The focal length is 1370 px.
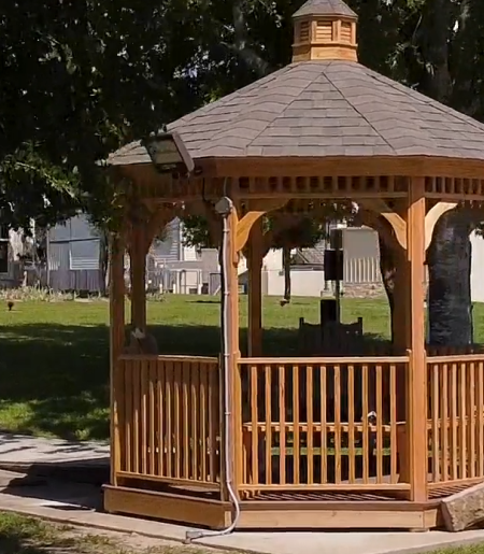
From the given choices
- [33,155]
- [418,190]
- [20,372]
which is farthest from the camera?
[20,372]

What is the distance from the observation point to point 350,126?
9.46m

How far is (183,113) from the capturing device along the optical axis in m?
16.0

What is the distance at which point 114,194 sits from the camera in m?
8.64

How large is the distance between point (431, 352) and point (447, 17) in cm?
523

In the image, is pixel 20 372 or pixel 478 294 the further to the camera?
pixel 478 294

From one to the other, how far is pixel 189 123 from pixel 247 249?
229 centimetres

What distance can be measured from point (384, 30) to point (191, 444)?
666 centimetres

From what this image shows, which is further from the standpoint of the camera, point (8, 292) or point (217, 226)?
point (8, 292)

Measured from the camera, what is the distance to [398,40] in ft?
50.4

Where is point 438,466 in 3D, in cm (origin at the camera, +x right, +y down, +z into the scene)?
(137, 132, 954)

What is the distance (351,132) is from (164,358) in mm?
2081

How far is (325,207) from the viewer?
12.7 meters

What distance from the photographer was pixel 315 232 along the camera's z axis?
16.8 meters

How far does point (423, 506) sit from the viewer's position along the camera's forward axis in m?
9.28

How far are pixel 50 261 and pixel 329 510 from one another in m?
40.8

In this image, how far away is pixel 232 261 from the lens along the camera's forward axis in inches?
370

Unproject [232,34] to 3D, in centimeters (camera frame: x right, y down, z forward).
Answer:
(-10, -273, 1554)

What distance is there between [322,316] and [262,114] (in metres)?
3.90

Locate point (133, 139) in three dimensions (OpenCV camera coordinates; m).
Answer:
(-0.68, -0.87, 8.66)

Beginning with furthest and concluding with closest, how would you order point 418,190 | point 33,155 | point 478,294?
point 478,294 → point 418,190 → point 33,155

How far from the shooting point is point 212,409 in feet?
31.0
